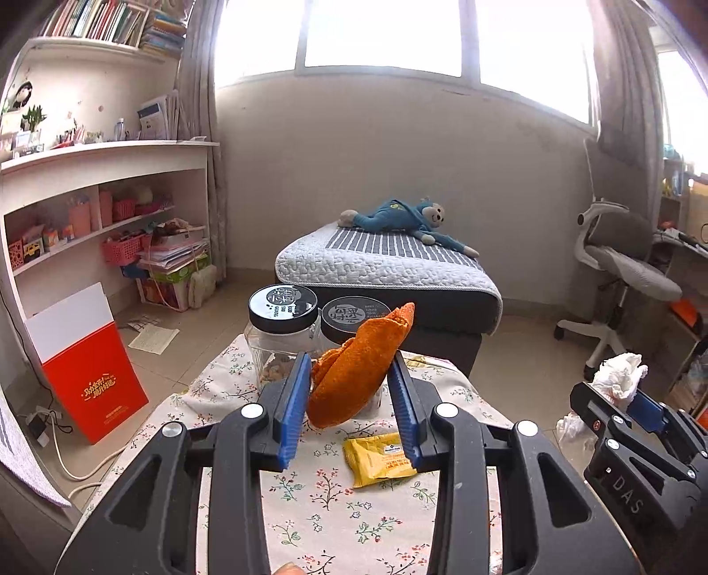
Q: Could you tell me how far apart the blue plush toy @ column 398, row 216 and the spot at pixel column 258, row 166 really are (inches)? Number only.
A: 28.5
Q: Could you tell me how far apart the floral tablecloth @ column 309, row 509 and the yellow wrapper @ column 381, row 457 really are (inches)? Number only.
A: 4.6
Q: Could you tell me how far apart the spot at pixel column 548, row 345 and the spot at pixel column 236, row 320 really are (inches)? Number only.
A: 54.4
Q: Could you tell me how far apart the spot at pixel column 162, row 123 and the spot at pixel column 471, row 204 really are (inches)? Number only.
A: 57.9
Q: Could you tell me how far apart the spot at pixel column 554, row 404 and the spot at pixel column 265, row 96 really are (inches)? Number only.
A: 67.1
